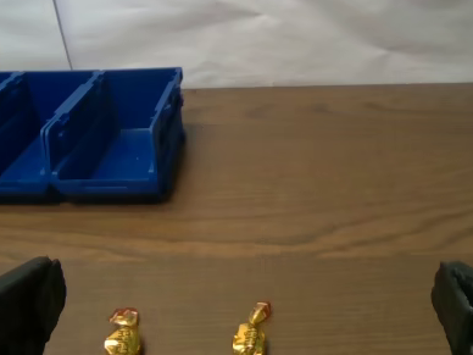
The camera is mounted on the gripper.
Report the horizontal and vertical correction that brings the gripper in line with the gold candies seen at (251, 329).
Go 0.3cm to the left and 15.2cm down.
In the direction the gripper is pointing, how far off is the gold candies seen at (251, 329)?
Roughly 9.2cm ahead of the tips.
